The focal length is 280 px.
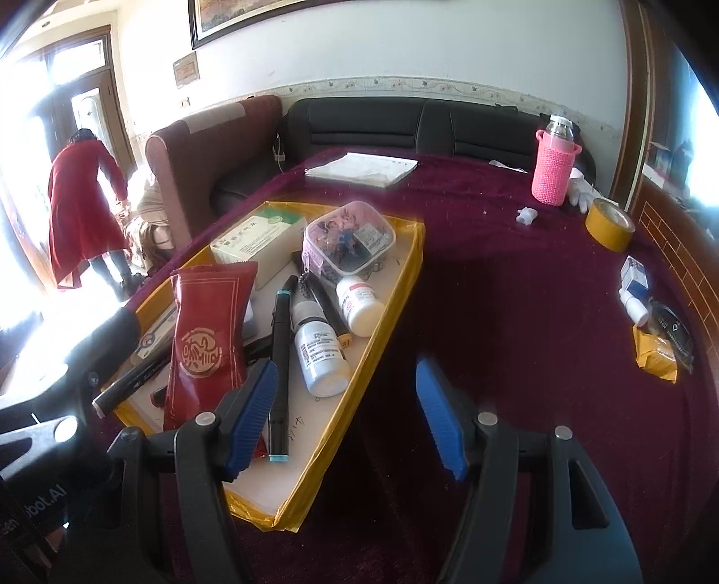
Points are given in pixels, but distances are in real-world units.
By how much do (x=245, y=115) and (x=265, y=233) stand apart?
4.801 ft

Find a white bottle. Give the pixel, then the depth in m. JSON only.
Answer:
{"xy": [319, 355], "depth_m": 0.196}

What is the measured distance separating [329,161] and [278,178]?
145mm

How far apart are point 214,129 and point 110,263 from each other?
1.212 meters

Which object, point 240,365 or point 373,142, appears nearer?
point 240,365

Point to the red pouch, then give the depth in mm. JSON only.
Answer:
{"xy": [207, 342], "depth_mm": 191}

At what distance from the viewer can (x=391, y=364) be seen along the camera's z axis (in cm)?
22.6

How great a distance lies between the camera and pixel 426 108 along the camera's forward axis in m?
1.211

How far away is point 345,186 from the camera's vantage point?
50.0 centimetres

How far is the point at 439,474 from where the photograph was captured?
0.155 meters

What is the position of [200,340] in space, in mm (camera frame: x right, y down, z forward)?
(-111, 35, 190)

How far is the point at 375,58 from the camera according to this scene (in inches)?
48.69

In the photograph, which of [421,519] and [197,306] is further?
[197,306]

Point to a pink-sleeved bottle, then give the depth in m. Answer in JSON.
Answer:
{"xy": [553, 166], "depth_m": 0.381}

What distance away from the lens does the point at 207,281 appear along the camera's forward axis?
0.219 metres

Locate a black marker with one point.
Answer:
(281, 360)

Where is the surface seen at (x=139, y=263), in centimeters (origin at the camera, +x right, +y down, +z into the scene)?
(-146.8, -23.0, 156.7)

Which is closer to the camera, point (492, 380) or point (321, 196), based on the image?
point (492, 380)

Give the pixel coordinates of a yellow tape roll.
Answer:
(609,225)

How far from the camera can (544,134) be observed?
37.1 centimetres

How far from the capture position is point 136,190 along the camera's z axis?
1817 mm

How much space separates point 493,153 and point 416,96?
0.597 m
